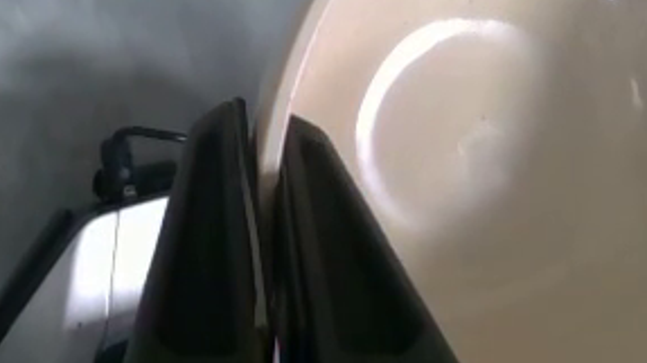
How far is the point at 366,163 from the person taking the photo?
6.37 inches

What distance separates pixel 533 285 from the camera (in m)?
0.174

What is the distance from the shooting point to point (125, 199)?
54.2cm

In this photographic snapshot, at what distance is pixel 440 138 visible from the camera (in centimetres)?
16.6

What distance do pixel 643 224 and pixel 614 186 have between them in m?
0.010

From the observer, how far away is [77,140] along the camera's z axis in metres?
0.725

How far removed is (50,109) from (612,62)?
634 mm

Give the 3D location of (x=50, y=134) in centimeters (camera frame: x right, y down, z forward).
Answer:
(-27.6, -4.8, 70.8)

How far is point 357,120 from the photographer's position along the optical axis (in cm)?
15.8

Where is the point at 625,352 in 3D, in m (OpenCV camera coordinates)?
(0.063, 0.037, 0.169)

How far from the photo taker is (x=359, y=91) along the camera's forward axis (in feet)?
0.510

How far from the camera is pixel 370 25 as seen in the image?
145mm

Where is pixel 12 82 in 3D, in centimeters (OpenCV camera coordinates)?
(-30.4, -9.7, 67.8)

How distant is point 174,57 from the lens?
0.775m

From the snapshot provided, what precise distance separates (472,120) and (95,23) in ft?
2.055

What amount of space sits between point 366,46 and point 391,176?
0.030 m
